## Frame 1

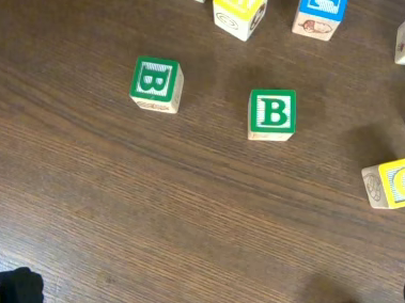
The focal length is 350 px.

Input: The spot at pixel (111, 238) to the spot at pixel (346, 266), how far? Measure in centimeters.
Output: 17.2cm
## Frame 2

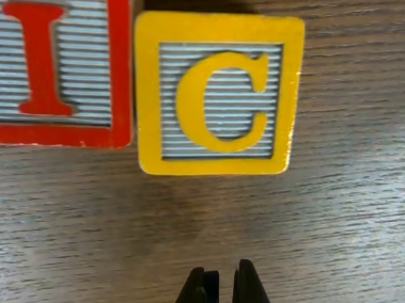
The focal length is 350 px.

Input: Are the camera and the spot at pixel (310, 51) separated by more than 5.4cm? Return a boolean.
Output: true
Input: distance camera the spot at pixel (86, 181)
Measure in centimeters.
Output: 10.1cm
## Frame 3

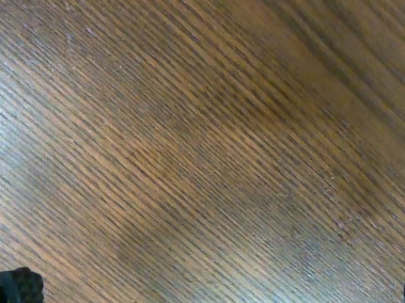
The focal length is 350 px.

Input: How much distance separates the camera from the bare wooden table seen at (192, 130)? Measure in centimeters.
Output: 10.9cm
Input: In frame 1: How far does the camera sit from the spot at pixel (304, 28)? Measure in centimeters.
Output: 26.1cm
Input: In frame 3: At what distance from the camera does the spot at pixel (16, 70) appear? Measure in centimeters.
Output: 11.0cm
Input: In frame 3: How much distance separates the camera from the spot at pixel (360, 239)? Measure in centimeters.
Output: 11.1cm
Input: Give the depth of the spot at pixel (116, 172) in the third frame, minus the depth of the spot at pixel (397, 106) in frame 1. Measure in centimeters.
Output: -14.4cm
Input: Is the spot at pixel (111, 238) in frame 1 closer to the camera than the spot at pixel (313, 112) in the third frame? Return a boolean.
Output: false
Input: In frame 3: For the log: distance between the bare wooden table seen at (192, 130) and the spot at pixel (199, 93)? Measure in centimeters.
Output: 1.2cm
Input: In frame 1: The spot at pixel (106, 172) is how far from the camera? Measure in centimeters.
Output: 26.7cm
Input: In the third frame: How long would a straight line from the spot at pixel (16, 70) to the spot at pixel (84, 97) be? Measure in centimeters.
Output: 2.3cm
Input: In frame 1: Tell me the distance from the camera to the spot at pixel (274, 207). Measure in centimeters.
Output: 25.3cm
